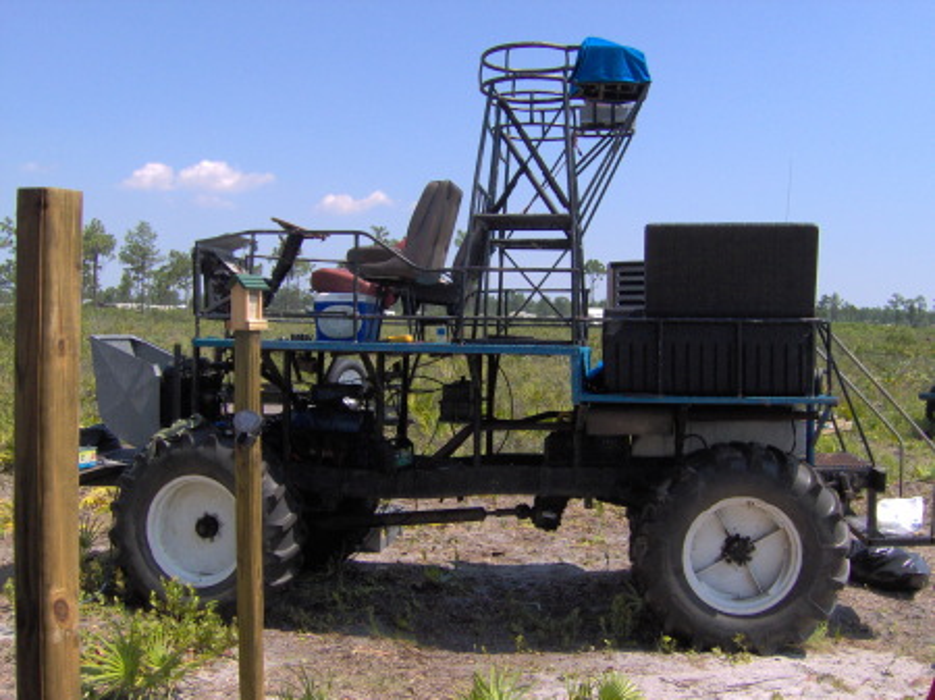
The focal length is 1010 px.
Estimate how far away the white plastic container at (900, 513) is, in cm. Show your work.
Endpoints: (876, 515), (924, 515)
Real size ≈ 28.9 cm
Size in pixels = 924 - 876 = 48 px
Distance = focal length * real size / size in pixels = 1010 * 28.9 / 48 = 608.1 cm
